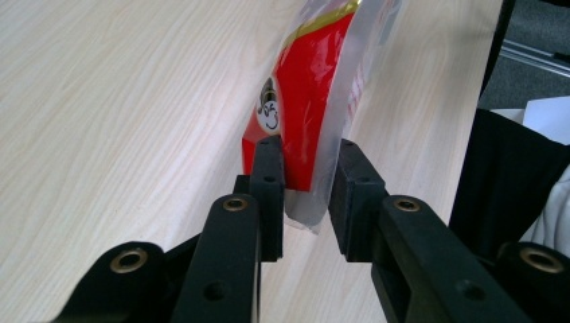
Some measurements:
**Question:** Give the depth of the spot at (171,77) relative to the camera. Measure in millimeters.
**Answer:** 333 mm

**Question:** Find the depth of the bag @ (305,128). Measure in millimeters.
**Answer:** 98 mm

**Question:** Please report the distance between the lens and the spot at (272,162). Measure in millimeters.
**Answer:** 96 mm

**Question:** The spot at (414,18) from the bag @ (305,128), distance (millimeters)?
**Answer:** 353 mm

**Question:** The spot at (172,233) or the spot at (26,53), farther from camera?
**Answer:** The spot at (26,53)

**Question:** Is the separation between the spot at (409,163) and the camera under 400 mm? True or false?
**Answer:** True

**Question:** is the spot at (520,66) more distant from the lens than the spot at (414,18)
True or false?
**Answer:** True

